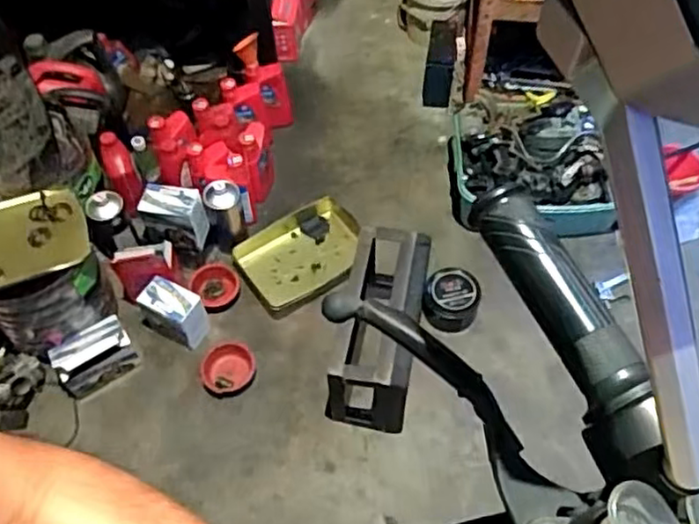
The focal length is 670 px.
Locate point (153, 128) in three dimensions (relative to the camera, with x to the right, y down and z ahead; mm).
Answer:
(-499, -339, 1702)

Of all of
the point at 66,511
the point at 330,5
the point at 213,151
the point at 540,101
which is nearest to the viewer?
the point at 66,511

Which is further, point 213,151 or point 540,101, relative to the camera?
point 540,101

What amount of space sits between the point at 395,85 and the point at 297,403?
3.574ft

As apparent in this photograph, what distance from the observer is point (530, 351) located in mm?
1619

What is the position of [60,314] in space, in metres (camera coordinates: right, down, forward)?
(-0.630, 0.114, 1.456)

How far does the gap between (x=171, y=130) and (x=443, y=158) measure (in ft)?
2.506

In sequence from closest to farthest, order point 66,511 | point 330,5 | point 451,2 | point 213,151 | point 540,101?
point 66,511 → point 213,151 → point 540,101 → point 451,2 → point 330,5

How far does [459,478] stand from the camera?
1.390 meters

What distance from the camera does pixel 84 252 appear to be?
139.2cm

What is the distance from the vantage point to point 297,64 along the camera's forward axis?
2.078 meters

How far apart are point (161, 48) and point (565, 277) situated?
1.876 metres

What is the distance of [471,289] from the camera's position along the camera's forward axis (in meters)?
1.582

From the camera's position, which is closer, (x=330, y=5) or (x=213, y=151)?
(x=213, y=151)

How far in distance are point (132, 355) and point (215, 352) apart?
188mm

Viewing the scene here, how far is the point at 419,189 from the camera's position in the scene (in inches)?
73.10

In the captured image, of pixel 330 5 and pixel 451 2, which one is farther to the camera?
pixel 330 5

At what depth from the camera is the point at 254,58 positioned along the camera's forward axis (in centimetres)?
184.9

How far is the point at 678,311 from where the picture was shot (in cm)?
22.0

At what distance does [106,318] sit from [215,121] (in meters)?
0.582

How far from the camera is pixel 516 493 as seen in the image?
312 millimetres

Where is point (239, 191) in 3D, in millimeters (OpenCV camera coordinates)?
(-272, -175, 1648)

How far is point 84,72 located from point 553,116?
123.5cm
